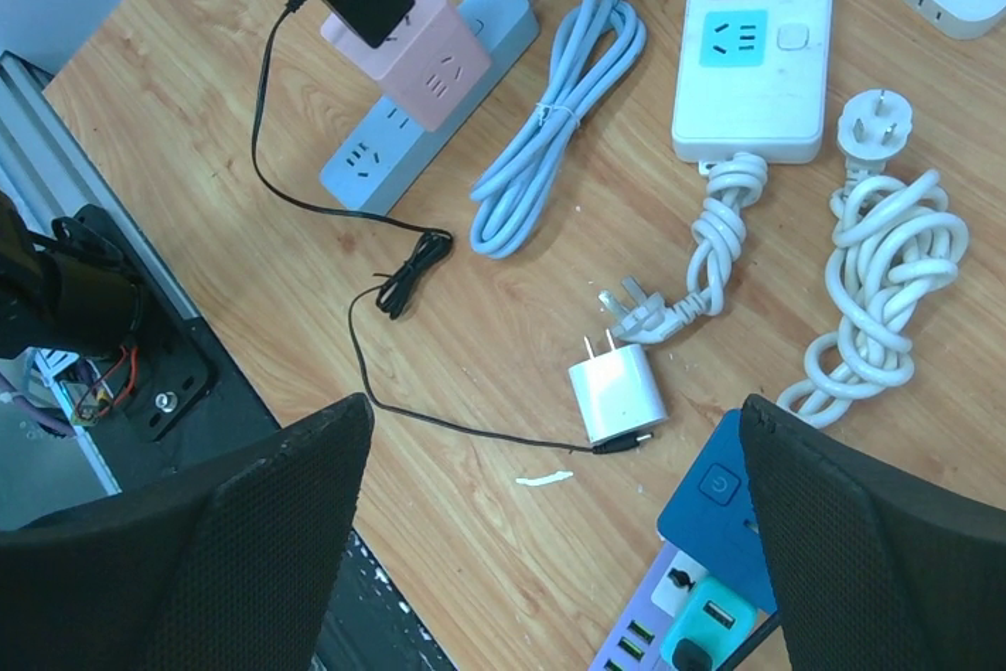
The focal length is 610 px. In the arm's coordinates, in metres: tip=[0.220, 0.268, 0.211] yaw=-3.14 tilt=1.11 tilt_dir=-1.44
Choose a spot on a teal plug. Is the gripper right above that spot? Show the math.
Teal plug: pixel (710, 627)
Spot straight below the gripper: (659, 443)
Gap right in the image ~ 0.028 m
Gap up in the image ~ -0.075 m
Image right, in the arm's axes = (cos(yaw), sin(yaw)) = (cos(-3.14), sin(-3.14)) = (-1.000, -0.002)
Image up, in the arm's axes = (-sin(yaw), cos(yaw)) = (0.002, -1.000)
Move = gap right * image right + gap up * image up = 0.028 * (-1.000, -0.002) + (-0.075) * (0.002, -1.000) = (-0.028, 0.075) m
Target = tip + move = (0.220, 0.268) + (-0.028, 0.075) = (0.192, 0.343) m
Distance to move = sqrt((-0.028)**2 + 0.075**2) = 0.080 m
Lined up (within 0.02 m)? 0.080 >= 0.02, so no
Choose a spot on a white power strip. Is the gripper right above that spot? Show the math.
White power strip: pixel (757, 33)
Spot straight below the gripper: (659, 443)
Gap right in the image ~ 0.065 m
Gap up in the image ~ 0.217 m
Image right, in the arm's axes = (cos(yaw), sin(yaw)) = (cos(-3.14), sin(-3.14)) = (-1.000, -0.002)
Image up, in the arm's axes = (-sin(yaw), cos(yaw)) = (0.002, -1.000)
Move = gap right * image right + gap up * image up = 0.065 * (-1.000, -0.002) + 0.217 * (0.002, -1.000) = (-0.065, -0.217) m
Target = tip + move = (0.220, 0.268) + (-0.065, -0.217) = (0.155, 0.051) m
Distance to move = sqrt((-0.065)**2 + (-0.217)**2) = 0.227 m
Lined up (within 0.02 m)? 0.227 >= 0.02, so no
